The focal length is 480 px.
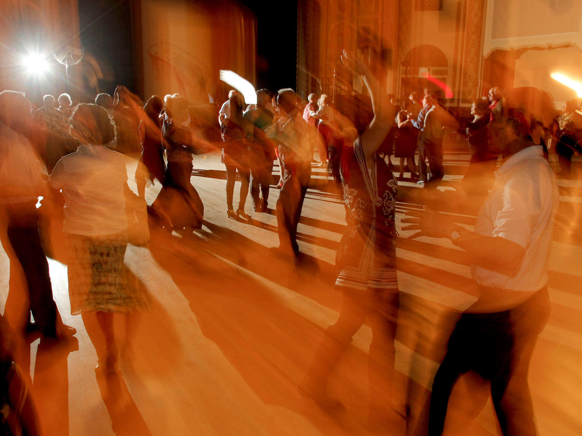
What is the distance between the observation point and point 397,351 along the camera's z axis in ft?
10.3

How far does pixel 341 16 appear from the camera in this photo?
1788cm

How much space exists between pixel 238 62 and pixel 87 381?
16878 millimetres

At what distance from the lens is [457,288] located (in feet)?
13.7

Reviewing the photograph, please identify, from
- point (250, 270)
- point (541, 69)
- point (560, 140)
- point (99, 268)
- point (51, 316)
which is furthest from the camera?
point (541, 69)

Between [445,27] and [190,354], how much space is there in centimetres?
1731

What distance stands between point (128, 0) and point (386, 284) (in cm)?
1885

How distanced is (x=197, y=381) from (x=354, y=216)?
1421 millimetres

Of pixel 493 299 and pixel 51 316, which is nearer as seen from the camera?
pixel 493 299

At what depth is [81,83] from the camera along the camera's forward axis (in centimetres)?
1764

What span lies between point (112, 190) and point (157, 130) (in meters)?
3.47

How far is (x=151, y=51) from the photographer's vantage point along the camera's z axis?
18003 millimetres

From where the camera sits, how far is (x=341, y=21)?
17.9 metres

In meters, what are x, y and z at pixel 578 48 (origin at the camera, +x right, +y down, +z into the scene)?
(8.98, -5.31, 14.79)

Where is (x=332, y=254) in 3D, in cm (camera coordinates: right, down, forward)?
(44, 39, 515)

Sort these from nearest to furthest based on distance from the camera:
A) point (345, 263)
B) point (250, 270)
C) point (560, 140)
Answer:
point (345, 263), point (250, 270), point (560, 140)

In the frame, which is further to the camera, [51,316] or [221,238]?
[221,238]

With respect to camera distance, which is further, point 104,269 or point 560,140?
point 560,140

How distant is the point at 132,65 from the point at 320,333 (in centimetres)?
1741

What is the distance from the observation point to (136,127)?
6.71 m

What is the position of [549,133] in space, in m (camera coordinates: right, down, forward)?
(1.02, -0.34, 1.87)

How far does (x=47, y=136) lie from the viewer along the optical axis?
5.72 metres

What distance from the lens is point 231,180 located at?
6.53m
